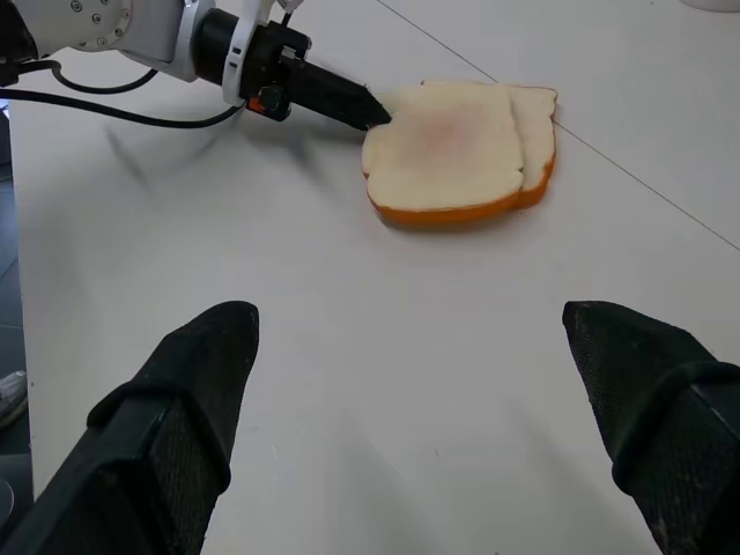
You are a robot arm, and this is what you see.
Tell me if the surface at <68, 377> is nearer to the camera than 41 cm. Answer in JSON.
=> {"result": true}
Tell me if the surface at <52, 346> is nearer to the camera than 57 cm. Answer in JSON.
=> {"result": true}
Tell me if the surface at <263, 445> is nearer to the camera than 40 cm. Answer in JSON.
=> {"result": true}
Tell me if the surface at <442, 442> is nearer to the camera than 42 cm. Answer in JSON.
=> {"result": true}
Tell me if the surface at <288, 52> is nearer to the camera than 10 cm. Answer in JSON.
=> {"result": false}
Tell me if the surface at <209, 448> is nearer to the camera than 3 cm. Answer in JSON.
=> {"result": false}
